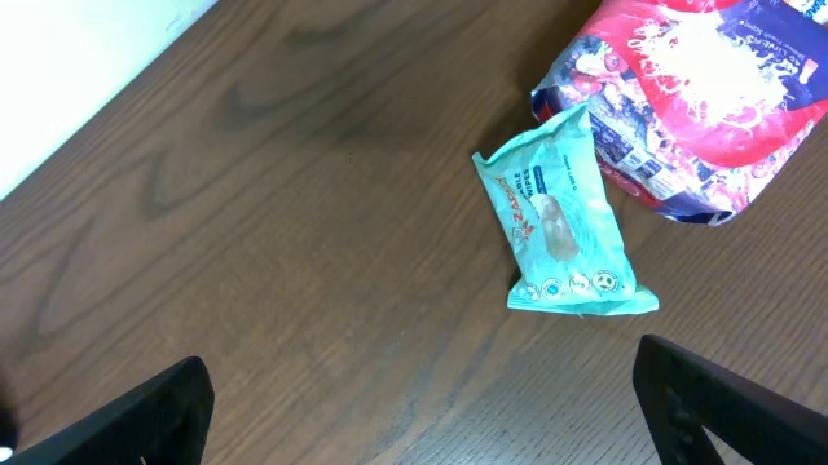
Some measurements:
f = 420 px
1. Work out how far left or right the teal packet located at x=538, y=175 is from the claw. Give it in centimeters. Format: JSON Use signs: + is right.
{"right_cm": 7.6}
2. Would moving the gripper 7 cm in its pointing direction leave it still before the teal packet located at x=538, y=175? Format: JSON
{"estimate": true}
